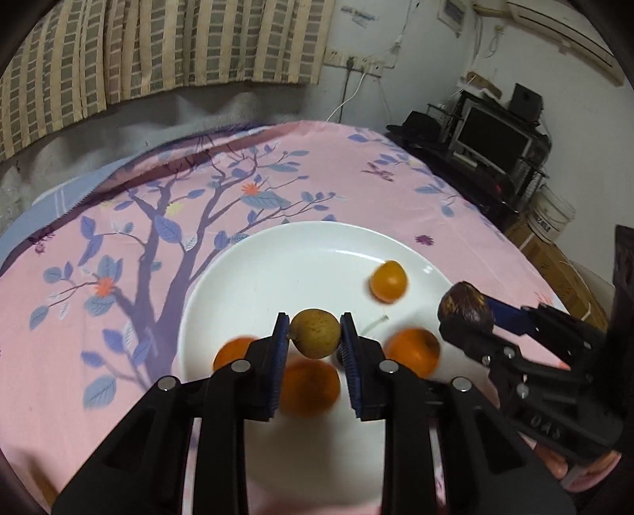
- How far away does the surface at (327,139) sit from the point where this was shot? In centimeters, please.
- 51.0 centimeters or so.
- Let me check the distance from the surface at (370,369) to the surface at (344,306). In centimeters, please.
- It comes to 14.2 centimeters.
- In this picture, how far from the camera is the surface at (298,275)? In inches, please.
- Close to 9.1 inches.
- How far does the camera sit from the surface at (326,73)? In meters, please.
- Roughly 0.819 meters.
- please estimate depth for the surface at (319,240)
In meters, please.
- Somewhere near 0.252 meters.
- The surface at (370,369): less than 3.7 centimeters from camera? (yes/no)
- No.
